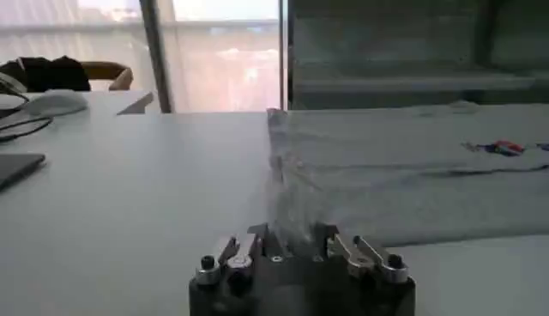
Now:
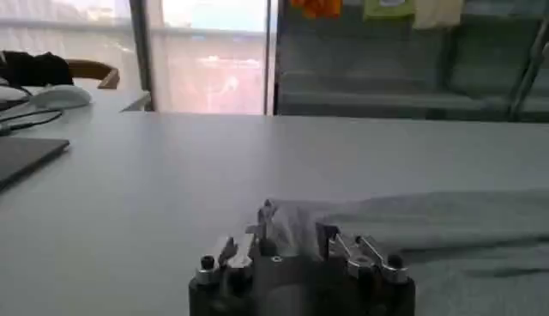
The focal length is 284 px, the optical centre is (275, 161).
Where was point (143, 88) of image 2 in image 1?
[157, 87]
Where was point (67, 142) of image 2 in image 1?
[42, 156]
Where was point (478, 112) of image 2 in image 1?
[524, 91]
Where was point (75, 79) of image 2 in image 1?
[90, 81]
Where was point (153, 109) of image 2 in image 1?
[169, 107]
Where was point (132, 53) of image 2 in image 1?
[147, 51]
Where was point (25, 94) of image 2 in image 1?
[23, 102]
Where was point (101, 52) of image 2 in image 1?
[115, 52]
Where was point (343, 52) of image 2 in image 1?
[364, 34]
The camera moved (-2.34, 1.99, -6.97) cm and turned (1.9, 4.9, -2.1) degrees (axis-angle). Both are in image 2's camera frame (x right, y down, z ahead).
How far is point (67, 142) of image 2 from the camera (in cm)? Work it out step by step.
Match in image 1: (42, 156)
Lens distortion: small
Without the rotation = (42, 156) rotated by (-1.9, -4.9, 2.1) degrees = (-1, 156)
Parallax in x = -1 - 67 = -68 px
Pixels from centre = -1 - 275 = -276 px
Depth = (focal length * move right - pixels from centre * move ahead) / parallax = (284 * (-2.34) - (-276) * (-6.97)) / (-68) = (-664.56 - 1923.72) / (-68) = -2588.28 / (-68) = 38.1 cm
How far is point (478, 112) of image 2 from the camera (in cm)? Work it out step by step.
Match in image 1: (524, 91)
Lens distortion: small
Without the rotation = (524, 91) rotated by (-1.9, -4.9, 2.1) degrees = (484, 113)
Parallax in x = 484 - 478 = 6 px, too small to triangulate
Estimated depth: about 125.8 cm
